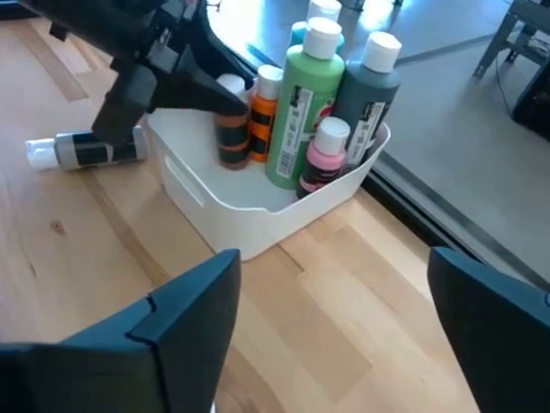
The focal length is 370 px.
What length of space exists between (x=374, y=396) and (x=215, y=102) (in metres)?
0.257

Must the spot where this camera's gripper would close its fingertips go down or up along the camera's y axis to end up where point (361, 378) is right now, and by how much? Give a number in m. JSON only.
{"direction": "down", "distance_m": 0.112}

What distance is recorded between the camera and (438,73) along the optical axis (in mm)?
2526

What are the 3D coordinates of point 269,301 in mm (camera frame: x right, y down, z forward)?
(-3, 78, 310)

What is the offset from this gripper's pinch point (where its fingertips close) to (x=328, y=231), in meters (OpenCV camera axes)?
(0.033, 0.007, 0.260)

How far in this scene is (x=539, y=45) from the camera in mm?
2462

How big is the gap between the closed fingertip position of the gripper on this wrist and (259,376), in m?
0.195

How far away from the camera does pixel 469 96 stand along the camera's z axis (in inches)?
93.50

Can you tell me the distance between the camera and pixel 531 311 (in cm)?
6.5

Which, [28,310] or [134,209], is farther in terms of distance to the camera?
[134,209]

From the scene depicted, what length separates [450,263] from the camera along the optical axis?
9.3cm

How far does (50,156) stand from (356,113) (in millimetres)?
274

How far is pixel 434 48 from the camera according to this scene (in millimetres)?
2794

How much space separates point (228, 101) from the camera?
31.1cm

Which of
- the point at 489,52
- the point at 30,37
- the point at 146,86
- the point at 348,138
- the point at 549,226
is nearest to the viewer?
the point at 146,86

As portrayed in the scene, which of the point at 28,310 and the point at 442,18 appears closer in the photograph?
the point at 28,310

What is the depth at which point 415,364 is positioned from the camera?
0.950ft

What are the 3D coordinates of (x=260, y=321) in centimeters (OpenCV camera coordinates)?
(-1.1, 9.1, 29.7)

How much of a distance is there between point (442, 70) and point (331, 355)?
109.96 inches

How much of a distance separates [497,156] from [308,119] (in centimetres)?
207.0

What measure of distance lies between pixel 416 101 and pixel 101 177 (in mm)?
2229

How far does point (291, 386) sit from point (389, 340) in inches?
3.53

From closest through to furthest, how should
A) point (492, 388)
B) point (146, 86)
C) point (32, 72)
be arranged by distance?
1. point (492, 388)
2. point (146, 86)
3. point (32, 72)

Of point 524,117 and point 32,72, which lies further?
point 524,117

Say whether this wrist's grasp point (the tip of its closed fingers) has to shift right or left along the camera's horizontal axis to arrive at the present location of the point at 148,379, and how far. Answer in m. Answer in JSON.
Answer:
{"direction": "left", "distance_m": 0.039}

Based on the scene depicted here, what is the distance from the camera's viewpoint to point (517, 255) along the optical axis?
1.516 metres

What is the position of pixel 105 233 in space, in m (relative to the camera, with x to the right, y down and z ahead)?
(-0.143, 0.023, 0.331)
